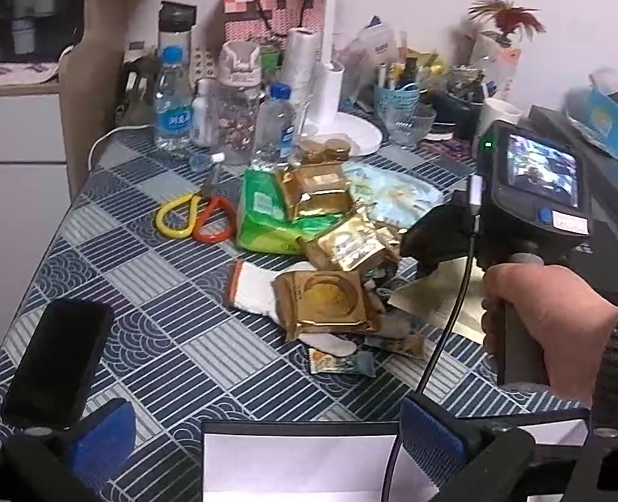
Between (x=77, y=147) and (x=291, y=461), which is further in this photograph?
(x=77, y=147)

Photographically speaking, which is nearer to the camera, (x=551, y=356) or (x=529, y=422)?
(x=551, y=356)

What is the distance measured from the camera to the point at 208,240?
618 mm

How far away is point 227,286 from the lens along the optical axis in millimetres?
563

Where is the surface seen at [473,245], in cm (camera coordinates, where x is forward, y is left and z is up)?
(32.2, -11.2, 0.5)

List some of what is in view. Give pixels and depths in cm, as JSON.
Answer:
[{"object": "white lamp", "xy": [331, 86], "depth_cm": 88.7}, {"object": "white-lined box", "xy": [298, 483], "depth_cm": 35.7}, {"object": "black phone", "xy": [57, 364], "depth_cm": 42.3}]

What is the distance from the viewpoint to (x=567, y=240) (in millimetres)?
306

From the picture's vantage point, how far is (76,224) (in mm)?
615

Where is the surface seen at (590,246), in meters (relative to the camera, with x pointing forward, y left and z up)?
(0.714, -0.462, 0.014)

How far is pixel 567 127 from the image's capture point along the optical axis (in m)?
1.10

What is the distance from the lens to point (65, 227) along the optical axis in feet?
1.98

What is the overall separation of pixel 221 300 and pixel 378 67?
2.110 feet

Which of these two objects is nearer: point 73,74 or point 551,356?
point 551,356

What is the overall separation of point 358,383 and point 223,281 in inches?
7.89

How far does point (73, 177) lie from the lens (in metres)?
0.86

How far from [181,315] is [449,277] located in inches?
11.07

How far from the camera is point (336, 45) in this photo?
1048 millimetres

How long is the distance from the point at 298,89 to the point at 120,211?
355 mm
